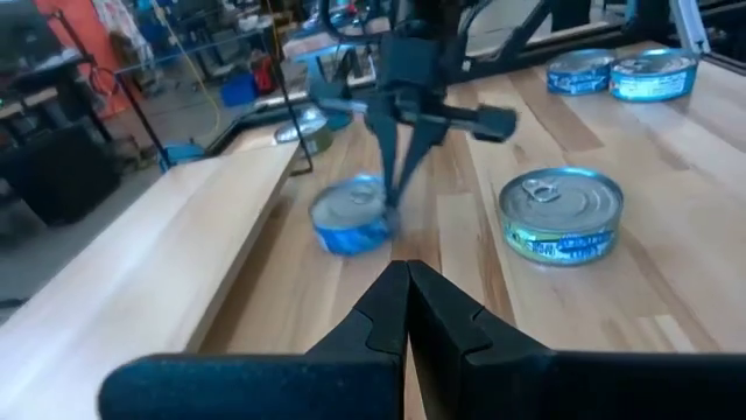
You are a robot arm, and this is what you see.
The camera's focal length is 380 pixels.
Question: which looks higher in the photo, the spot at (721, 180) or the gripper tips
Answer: the spot at (721, 180)

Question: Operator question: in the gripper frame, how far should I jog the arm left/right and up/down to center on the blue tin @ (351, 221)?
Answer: left: 3.2 cm and down: 6.6 cm

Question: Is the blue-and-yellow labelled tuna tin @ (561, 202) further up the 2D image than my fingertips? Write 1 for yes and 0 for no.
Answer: 1

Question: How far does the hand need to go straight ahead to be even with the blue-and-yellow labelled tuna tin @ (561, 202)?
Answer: 17.3 cm

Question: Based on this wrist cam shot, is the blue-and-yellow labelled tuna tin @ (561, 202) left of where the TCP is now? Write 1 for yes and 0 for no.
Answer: 0

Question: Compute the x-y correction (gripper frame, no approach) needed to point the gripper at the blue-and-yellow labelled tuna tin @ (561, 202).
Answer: right: 12.9 cm and down: 3.3 cm

